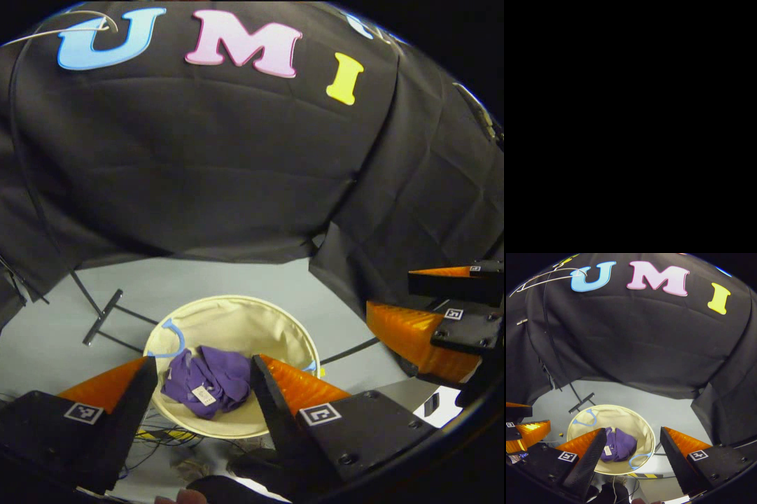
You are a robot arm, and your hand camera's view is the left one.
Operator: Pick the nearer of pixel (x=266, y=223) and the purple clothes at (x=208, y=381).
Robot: the purple clothes at (x=208, y=381)
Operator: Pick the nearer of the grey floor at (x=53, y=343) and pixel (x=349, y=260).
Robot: the grey floor at (x=53, y=343)
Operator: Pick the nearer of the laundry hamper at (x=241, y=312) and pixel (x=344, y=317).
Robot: the laundry hamper at (x=241, y=312)
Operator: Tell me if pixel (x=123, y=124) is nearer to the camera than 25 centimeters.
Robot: no
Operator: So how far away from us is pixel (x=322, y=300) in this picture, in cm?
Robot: 105.2 centimeters
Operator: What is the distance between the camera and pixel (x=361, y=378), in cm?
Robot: 95.3 centimeters
